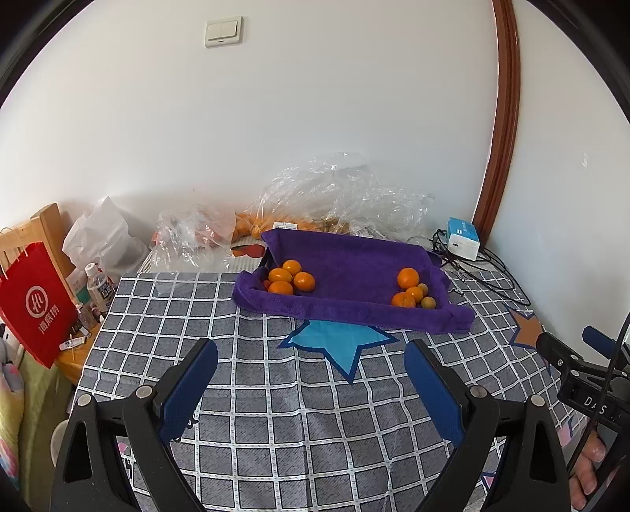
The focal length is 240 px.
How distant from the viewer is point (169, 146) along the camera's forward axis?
47.1 centimetres

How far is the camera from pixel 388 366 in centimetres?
30.2

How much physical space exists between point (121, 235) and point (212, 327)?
1.301 feet

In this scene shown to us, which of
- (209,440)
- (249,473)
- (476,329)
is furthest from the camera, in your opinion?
(476,329)

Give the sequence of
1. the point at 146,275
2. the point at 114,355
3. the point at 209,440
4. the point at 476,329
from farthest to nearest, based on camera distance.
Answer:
1. the point at 146,275
2. the point at 476,329
3. the point at 114,355
4. the point at 209,440

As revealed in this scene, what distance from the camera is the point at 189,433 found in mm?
202

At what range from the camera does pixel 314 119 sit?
1.603 ft

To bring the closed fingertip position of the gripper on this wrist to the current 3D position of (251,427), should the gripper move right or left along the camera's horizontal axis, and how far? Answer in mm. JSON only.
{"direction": "left", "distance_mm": 65}

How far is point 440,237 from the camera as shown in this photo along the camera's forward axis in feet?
2.119

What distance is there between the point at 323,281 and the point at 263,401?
236 millimetres

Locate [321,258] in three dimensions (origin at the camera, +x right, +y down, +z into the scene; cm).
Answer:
(2.0, -3.0, 49.0)

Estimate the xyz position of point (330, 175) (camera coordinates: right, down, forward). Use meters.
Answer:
(0.041, -0.206, 0.478)

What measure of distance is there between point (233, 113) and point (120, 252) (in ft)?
1.449

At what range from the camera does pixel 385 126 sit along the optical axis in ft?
1.662

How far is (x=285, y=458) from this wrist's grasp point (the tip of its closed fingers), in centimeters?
17.3

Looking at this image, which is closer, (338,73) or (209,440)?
(209,440)

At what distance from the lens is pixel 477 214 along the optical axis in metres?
0.655

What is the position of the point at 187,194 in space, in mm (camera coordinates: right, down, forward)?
(-327, -208, 554)

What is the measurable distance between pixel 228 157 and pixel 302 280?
370 mm

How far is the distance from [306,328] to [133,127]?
2.132 feet

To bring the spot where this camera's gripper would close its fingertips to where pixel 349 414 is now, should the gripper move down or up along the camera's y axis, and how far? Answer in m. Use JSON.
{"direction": "down", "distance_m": 0.129}

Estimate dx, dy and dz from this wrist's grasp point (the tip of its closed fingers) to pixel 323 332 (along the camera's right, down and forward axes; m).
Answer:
(0.017, 0.052, 0.216)

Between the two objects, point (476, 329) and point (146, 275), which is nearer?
point (476, 329)

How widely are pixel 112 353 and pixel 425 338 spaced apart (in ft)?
1.593

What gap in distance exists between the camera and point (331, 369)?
0.296 m

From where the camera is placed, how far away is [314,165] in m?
0.479

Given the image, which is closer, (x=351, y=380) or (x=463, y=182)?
(x=351, y=380)
